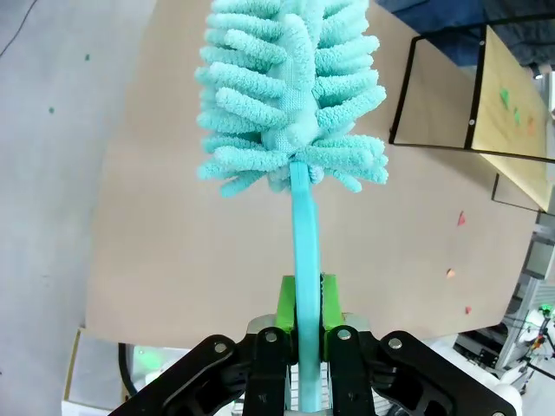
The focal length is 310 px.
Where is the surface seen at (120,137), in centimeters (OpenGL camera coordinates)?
(-18.7, 8.9, -33.3)

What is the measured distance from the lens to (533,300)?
1.453m

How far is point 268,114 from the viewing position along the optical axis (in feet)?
0.385

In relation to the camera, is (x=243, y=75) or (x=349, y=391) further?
(x=243, y=75)

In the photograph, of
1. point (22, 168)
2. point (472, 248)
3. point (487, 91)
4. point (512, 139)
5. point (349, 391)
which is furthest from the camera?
point (22, 168)

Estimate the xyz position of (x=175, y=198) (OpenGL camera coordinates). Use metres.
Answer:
(-0.127, 0.018, -0.376)

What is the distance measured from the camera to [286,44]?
0.114 metres

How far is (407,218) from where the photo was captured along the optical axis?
541mm

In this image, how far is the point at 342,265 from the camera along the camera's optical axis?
0.502m

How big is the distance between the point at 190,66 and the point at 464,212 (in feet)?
2.010

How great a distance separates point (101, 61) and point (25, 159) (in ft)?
1.609

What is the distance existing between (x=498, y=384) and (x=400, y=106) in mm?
840

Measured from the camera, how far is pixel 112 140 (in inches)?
12.97

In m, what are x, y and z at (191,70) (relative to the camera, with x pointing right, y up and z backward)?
(-0.106, 0.174, -0.348)

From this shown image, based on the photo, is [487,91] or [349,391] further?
[487,91]

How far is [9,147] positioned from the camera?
2.920 feet

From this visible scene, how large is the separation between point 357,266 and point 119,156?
40.2 cm

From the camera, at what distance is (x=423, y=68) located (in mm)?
488

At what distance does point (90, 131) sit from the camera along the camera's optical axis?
104.4 centimetres

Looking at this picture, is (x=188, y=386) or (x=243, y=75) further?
(x=243, y=75)

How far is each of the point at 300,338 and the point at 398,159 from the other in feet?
1.513

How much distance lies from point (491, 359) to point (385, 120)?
2.001 metres

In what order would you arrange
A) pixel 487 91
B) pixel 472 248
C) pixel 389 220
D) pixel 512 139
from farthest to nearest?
pixel 472 248 > pixel 389 220 > pixel 512 139 > pixel 487 91
